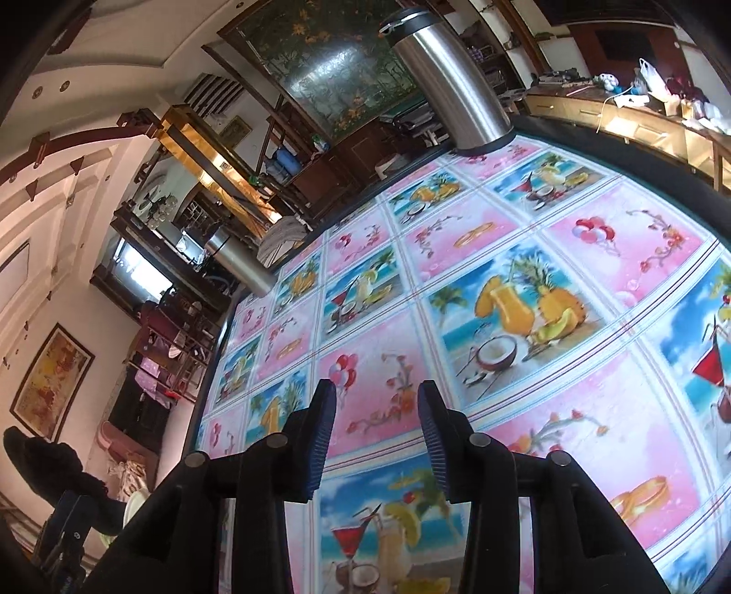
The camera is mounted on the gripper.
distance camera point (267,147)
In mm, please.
Looks like 2961 mm.
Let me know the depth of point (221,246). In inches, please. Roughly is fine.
21 in.
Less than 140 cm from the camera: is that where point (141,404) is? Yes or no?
no
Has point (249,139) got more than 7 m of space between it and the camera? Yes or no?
no
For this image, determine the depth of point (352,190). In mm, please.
I'd estimate 2058 mm.
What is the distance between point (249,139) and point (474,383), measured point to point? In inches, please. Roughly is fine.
About 245 in apart.
